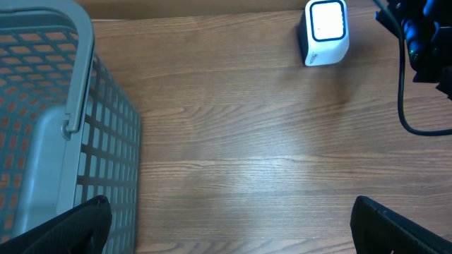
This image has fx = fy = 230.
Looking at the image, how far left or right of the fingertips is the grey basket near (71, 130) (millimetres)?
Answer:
About 154 mm to the left.
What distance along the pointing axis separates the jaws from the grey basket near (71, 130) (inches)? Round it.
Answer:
It's 5 in.
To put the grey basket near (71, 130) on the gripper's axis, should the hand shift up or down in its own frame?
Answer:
You'd move down.
